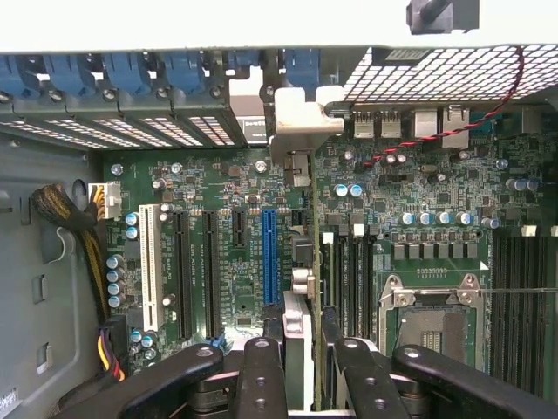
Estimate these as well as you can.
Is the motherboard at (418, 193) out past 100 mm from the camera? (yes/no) Yes.
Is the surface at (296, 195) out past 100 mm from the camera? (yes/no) Yes.
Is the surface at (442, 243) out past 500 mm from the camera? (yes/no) No.
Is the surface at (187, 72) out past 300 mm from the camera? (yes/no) No.
